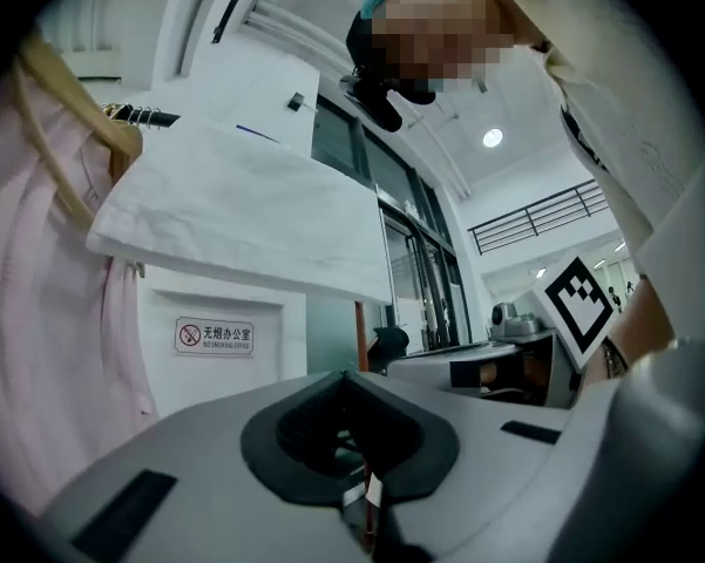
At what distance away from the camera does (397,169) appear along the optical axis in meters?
3.168

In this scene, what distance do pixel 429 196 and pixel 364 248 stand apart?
181.96 inches

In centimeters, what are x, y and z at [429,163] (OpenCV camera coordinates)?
(180.8, -270.9, 352.1)

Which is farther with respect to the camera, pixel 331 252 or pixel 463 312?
pixel 463 312

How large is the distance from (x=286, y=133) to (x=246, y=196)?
39.61 inches

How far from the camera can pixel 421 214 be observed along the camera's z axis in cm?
321.3

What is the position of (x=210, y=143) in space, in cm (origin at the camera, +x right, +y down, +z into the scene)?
(-20.0, -20.2, 17.2)

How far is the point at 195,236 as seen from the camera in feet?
0.456

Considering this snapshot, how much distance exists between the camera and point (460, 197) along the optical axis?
4.572m

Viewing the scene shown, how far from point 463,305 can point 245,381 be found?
150.82 inches

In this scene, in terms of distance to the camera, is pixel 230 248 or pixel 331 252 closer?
pixel 230 248

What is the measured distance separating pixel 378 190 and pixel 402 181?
5.854 feet

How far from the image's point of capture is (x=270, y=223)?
0.205 m

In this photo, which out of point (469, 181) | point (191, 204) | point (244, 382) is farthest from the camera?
point (469, 181)

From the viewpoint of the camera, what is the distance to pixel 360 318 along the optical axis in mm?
651

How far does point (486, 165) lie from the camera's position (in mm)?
3633

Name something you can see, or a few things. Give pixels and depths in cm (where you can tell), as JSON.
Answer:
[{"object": "white garment", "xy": [238, 211], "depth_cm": 18.0}, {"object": "small white tag", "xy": [373, 490]}]

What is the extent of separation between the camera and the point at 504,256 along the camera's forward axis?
3.607 meters
